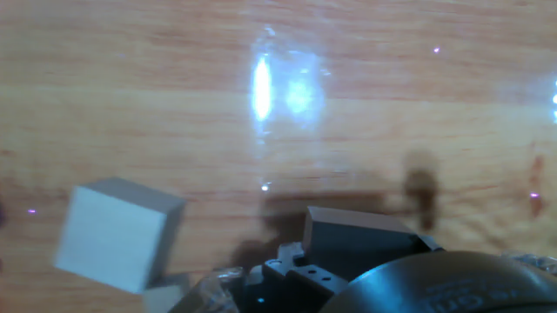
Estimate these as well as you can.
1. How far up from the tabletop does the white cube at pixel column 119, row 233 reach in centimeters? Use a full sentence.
In this pose, the height of the white cube at pixel column 119, row 233 is 6.1cm.
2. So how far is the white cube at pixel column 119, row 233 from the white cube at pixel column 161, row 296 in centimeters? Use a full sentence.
The white cube at pixel column 119, row 233 and the white cube at pixel column 161, row 296 are 6.3cm apart.
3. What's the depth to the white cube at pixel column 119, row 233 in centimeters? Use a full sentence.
Along the camera's viewing axis, the white cube at pixel column 119, row 233 is 26.1cm out.
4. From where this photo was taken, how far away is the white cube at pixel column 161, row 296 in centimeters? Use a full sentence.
Looking through the camera, the white cube at pixel column 161, row 296 is about 29.3cm away.
